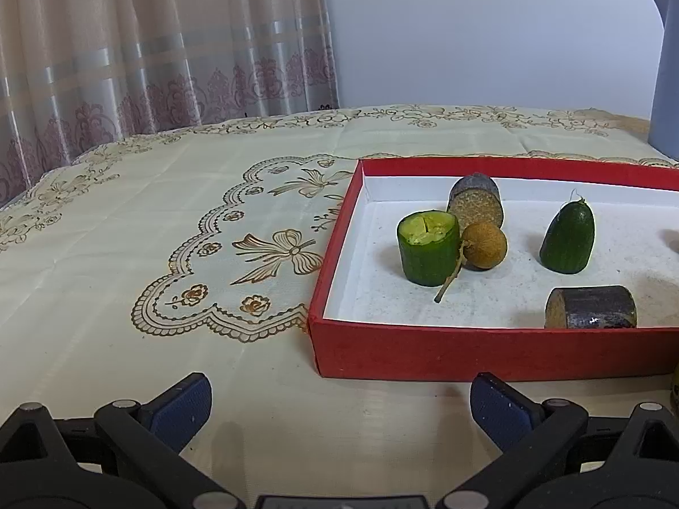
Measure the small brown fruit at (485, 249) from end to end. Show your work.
True size ~ 2.7 cm
Endpoints: (481, 220), (488, 268)
Apparent size = sqrt((488 - 481)**2 + (268 - 220)**2) = 49 px
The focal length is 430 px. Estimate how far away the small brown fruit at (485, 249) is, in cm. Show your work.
Distance = focal length * true size / apparent size = 430 * 2.7 / 49 = 23.7 cm
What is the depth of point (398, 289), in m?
0.230
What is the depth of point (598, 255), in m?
0.237
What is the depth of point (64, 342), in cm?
21.7
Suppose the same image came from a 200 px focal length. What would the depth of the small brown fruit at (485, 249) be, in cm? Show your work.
Distance = focal length * true size / apparent size = 200 * 2.7 / 49 = 11.0 cm
